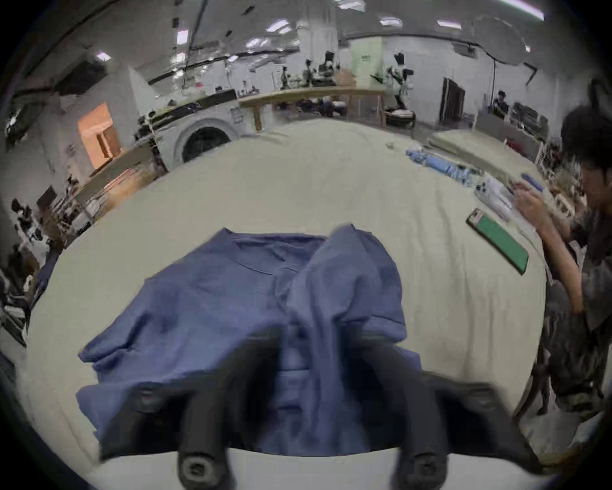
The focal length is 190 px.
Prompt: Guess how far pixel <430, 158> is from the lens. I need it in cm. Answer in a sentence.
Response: From the viewpoint of this photo, pixel <430, 158> is 45.8cm away.

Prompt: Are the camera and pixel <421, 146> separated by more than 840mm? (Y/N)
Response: N.

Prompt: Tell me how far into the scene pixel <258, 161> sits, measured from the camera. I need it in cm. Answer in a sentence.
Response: The distance from the camera to pixel <258, 161> is 49.8cm.

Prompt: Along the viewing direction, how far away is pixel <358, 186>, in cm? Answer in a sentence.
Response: Pixel <358, 186> has a depth from the camera of 36.5cm.

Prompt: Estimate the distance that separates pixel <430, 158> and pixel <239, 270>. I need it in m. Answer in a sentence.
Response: In the real scene, pixel <430, 158> and pixel <239, 270> are separated by 0.602m, point to point.

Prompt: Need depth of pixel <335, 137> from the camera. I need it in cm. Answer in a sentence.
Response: Pixel <335, 137> sits 60.7cm from the camera.

